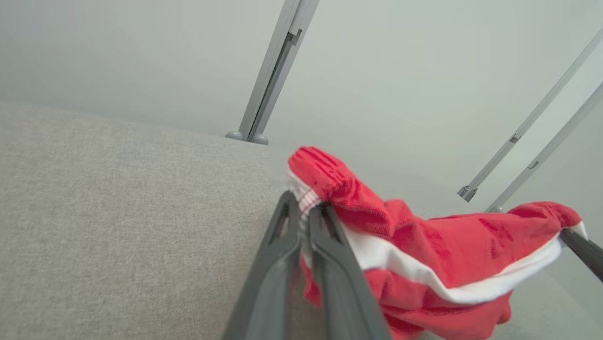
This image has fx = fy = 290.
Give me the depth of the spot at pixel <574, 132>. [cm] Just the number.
101.7

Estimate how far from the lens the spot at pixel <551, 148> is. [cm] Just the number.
106.6

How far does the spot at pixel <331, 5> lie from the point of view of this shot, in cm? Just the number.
62.6

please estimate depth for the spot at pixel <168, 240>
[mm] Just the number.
214

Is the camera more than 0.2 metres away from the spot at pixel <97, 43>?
yes

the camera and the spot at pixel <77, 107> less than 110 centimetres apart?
yes

